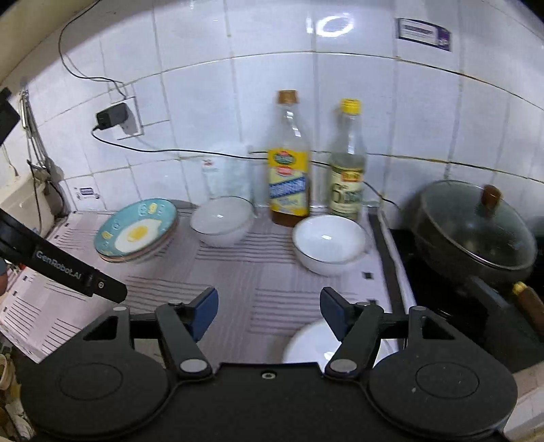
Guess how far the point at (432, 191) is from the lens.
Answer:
16.4 inches.
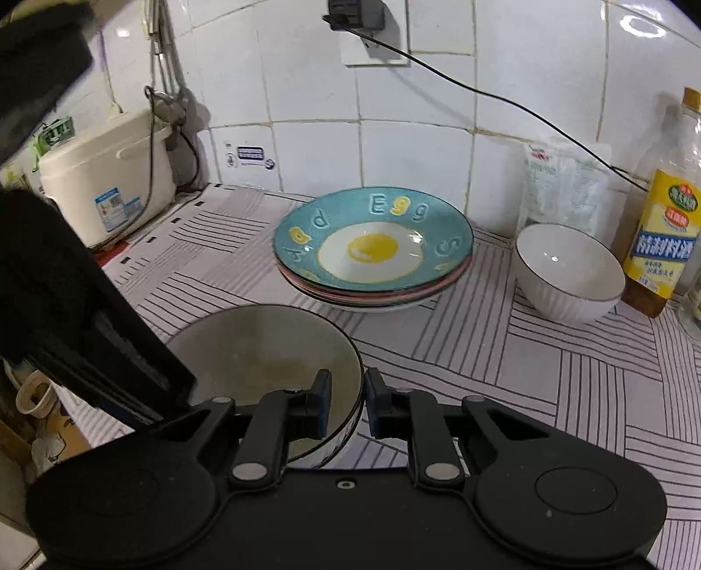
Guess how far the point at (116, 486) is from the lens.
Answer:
1.7 inches.
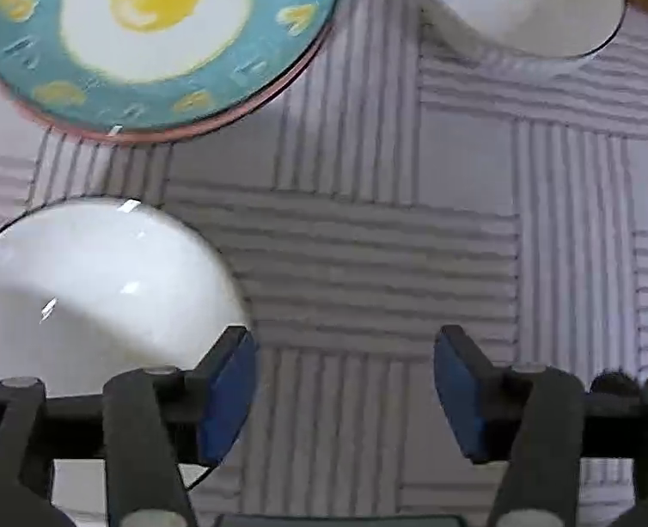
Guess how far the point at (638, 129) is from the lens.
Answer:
13.8 inches.
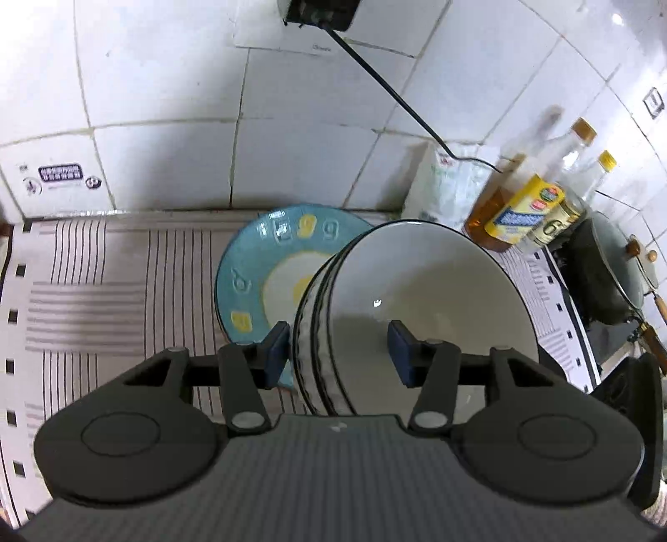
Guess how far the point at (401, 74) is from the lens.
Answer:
10.0 inches.
